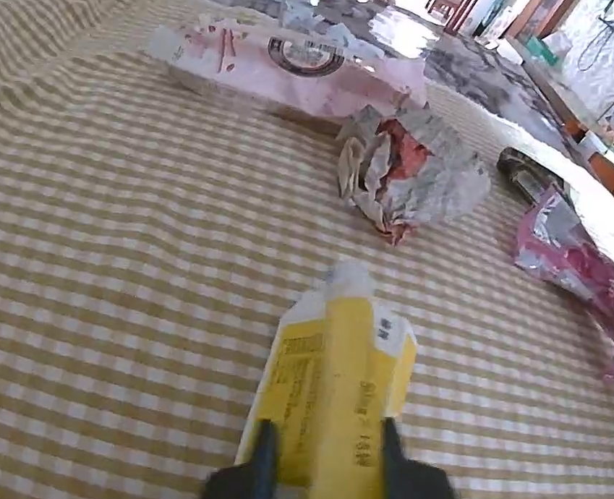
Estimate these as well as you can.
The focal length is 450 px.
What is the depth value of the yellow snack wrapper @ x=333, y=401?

0.109 metres

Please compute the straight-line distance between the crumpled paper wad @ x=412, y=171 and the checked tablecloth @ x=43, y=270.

0.176 metres

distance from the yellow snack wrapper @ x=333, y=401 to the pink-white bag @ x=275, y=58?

0.213 metres

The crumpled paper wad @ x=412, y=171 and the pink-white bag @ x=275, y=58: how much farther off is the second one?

0.033 metres

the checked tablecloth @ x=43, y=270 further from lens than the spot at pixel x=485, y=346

no

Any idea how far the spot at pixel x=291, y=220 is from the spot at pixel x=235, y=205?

0.029 metres

